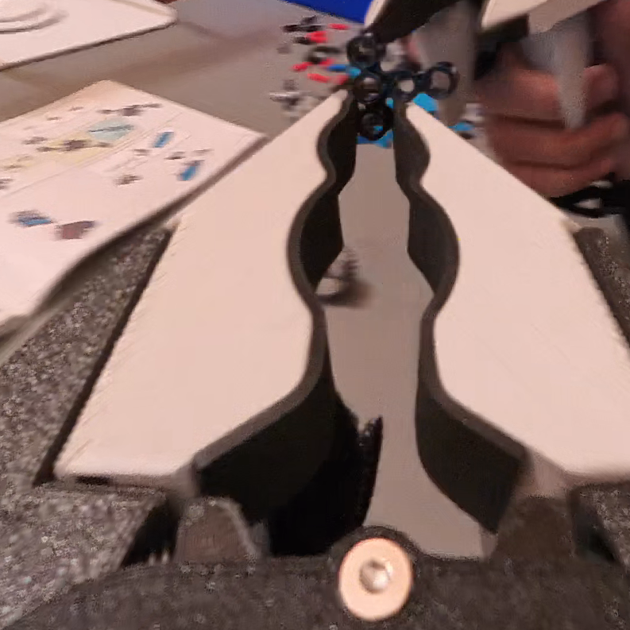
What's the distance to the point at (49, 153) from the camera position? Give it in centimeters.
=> 36.0 centimeters
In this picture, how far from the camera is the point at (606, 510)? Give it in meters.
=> 0.064 meters
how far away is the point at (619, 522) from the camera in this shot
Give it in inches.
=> 2.5 inches
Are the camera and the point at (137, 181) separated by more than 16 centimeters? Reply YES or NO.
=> YES
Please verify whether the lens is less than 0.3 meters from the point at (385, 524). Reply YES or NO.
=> YES
